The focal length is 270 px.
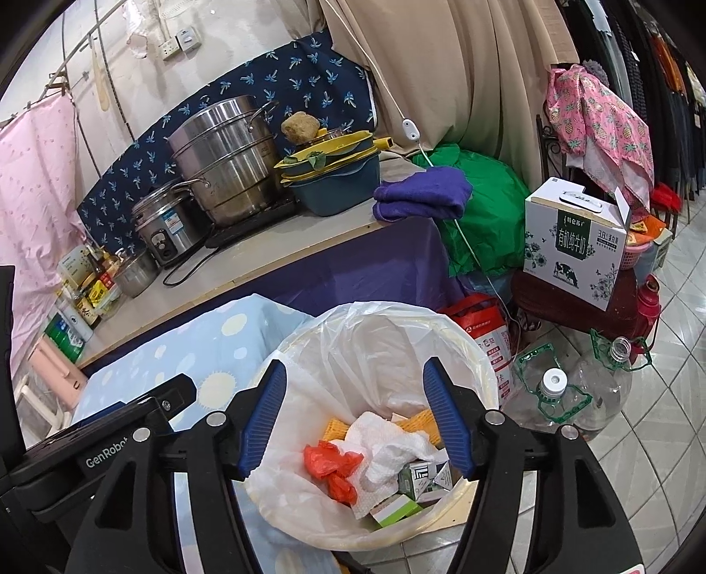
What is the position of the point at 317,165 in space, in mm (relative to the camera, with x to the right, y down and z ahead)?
(-69, -245, 466)

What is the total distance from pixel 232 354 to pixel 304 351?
140mm

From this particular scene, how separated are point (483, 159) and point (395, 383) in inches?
31.82

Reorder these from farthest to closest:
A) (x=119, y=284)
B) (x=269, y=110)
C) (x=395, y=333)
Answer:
(x=119, y=284)
(x=269, y=110)
(x=395, y=333)

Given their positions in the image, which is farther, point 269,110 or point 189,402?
point 269,110

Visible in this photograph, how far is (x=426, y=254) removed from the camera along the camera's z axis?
0.65 meters

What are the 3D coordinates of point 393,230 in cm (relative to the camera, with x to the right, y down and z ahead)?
(8.7, -15.0, 59.8)

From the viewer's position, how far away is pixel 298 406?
32.4 centimetres

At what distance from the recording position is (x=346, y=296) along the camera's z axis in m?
0.67

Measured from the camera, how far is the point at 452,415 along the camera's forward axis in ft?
0.26

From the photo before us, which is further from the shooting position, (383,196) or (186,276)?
(186,276)

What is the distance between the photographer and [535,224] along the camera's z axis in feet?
1.75

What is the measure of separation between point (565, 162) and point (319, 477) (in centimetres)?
105.4

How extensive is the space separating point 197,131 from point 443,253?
687 mm

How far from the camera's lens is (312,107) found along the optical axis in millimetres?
757

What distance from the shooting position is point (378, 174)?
1.834ft

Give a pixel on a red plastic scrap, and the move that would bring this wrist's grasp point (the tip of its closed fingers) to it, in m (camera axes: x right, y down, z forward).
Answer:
[331,466], offset (-0.029, 0.168, 0.155)

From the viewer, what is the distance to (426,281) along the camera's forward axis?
688 millimetres
